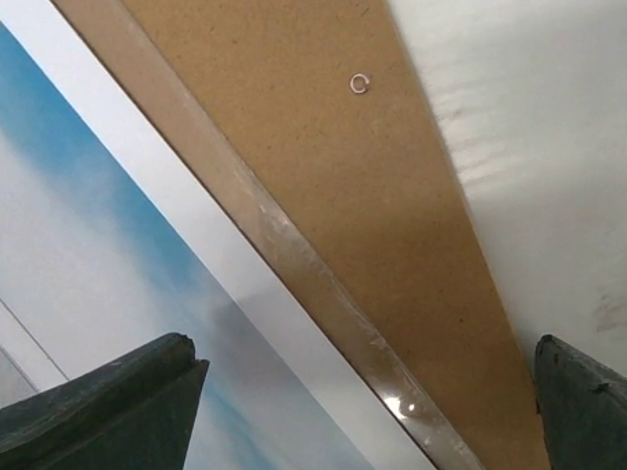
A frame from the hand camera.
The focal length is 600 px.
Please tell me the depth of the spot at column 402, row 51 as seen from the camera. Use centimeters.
13.8
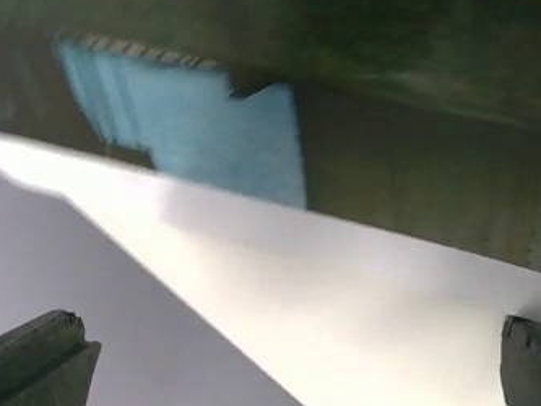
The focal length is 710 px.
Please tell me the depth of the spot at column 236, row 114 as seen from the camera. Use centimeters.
14.0
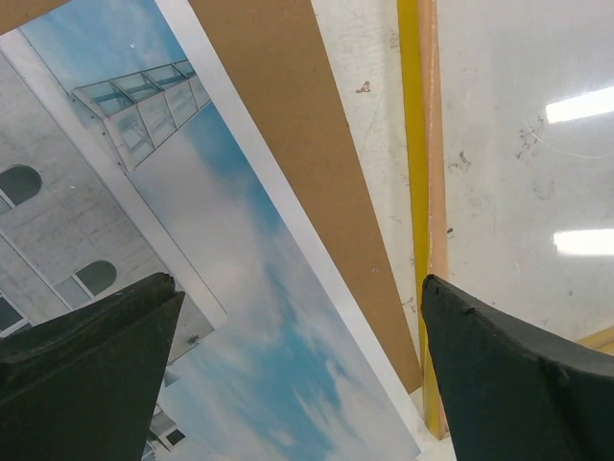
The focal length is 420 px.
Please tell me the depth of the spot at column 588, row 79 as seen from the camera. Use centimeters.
33.5
